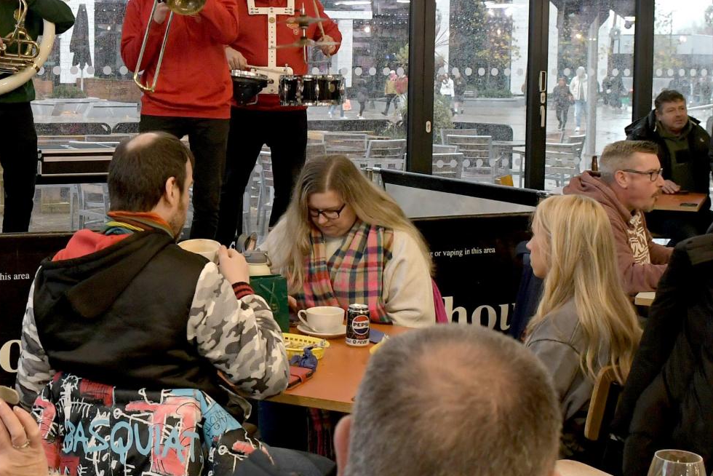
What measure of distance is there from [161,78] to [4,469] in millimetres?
4103

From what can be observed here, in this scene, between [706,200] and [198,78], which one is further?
[706,200]

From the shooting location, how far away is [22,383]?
2.92m

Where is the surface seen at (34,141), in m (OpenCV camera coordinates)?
(-1.58, -0.47, 5.86)

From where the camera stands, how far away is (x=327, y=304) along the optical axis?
4.21 meters

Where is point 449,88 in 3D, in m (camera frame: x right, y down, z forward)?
(0.69, -1.12, 9.18)

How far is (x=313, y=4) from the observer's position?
6620 millimetres

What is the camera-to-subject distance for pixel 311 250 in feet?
14.1

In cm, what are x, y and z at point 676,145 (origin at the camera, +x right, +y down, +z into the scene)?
(213, -63, 851)

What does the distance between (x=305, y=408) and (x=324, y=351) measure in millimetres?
477

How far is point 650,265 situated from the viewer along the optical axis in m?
4.96

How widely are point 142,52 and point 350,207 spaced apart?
215 centimetres

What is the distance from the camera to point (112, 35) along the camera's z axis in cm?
802

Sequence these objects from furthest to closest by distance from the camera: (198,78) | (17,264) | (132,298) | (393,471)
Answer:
(198,78) → (17,264) → (132,298) → (393,471)

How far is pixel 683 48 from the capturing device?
1035 centimetres

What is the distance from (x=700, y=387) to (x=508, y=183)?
20.7 feet

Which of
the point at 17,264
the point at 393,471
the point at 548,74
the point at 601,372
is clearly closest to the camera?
the point at 393,471

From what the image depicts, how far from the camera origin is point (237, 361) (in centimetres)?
280

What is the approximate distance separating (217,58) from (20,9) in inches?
39.8

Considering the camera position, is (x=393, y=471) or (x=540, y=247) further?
(x=540, y=247)

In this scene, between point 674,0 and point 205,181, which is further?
point 674,0

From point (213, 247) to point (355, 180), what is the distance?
3.64 ft

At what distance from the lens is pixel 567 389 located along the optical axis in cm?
363
